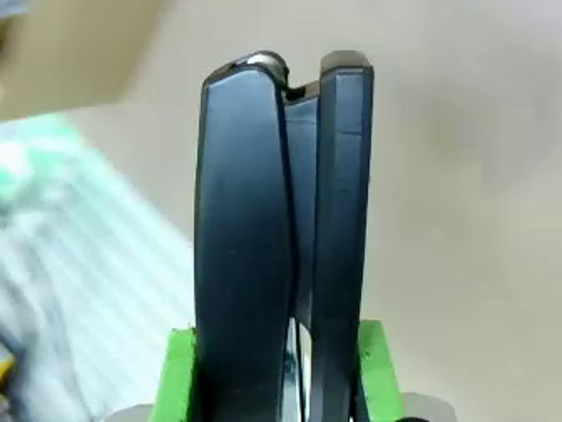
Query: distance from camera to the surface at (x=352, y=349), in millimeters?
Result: about 123 millimeters
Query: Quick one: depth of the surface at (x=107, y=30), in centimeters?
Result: about 25.7 centimeters
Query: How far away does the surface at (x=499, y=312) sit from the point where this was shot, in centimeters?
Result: about 24.7 centimeters
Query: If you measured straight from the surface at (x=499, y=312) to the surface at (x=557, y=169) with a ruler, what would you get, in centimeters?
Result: about 6.6 centimeters
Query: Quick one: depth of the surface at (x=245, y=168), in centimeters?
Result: about 11.4 centimeters
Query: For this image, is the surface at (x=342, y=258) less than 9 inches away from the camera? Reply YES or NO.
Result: YES
